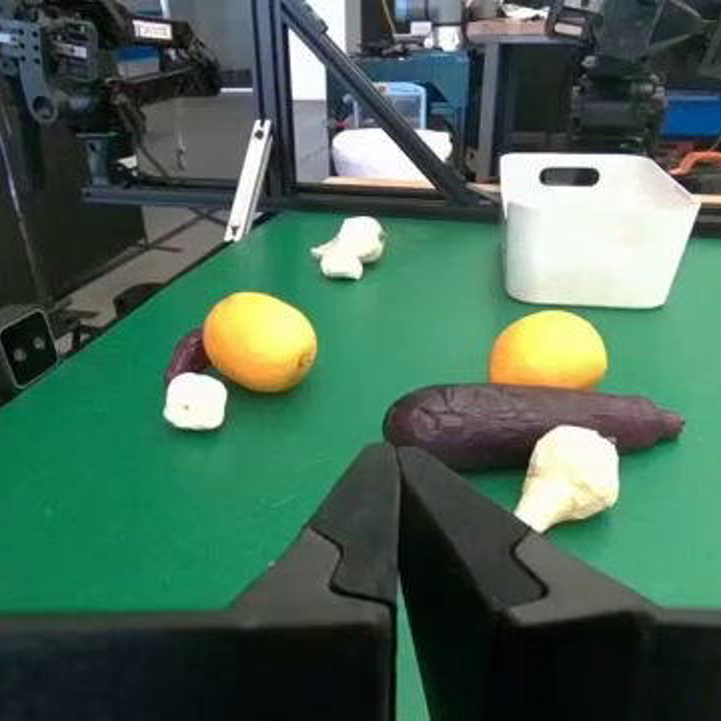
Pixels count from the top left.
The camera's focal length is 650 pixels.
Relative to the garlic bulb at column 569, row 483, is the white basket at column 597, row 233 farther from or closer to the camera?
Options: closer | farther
farther
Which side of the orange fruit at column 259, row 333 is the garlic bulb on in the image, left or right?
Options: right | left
right
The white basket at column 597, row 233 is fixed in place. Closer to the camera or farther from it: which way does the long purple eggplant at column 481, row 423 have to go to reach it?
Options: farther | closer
farther
